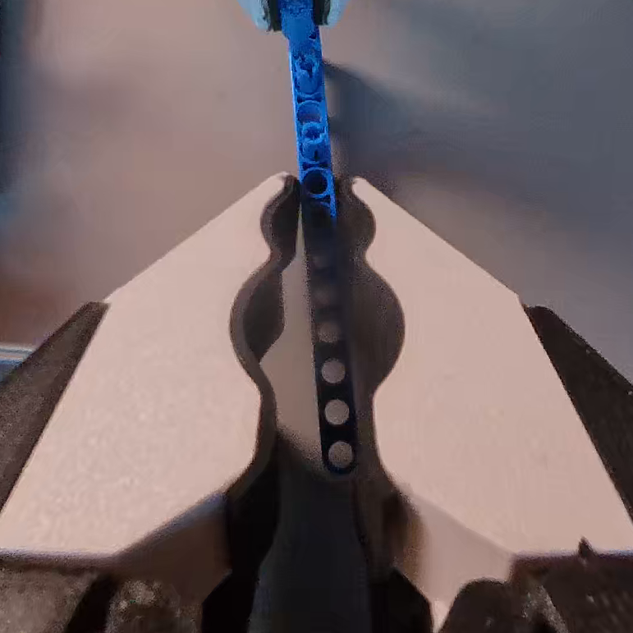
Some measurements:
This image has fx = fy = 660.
Question: Quick one: the point at column 305, row 328 nearer the lens than the point at column 620, row 611?
[a] No [b] Yes
Answer: a

Question: Depth estimate for the point at column 318, row 348, please.
[a] 5.6 inches [b] 3.1 inches
Answer: a

Question: please estimate depth for the point at column 504, row 40
[a] 63.5 inches [b] 29.5 inches [c] 6.4 inches [d] 13.7 inches
Answer: c

Question: What's the depth to the point at column 497, row 71?
[a] 6.3 inches [b] 13.2 inches
Answer: a

Question: How far from the camera would you say the point at column 88, row 27 is?
[a] 6.5 inches [b] 13.0 inches [c] 25.8 inches [d] 51.5 inches
Answer: a

